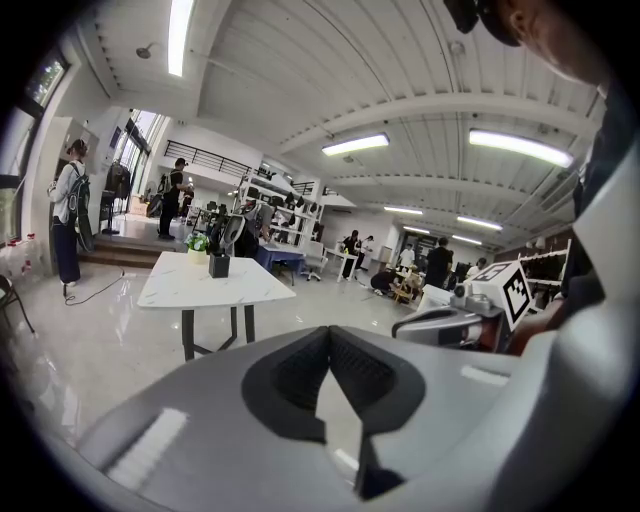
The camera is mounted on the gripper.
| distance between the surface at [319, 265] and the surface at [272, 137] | 3.1 m |
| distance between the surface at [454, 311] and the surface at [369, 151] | 3.2 m |
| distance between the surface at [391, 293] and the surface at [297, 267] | 2.6 m |
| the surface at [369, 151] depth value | 2.5 m |
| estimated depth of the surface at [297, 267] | 2.8 m |
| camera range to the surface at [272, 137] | 2.7 m |
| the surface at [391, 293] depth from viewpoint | 3.7 m |
